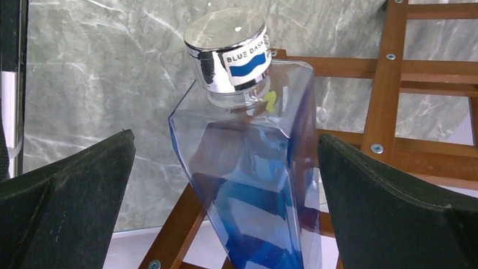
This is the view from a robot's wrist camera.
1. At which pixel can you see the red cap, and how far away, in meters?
not visible
2. Can the camera see the silver cap right now? Return a boolean.
true
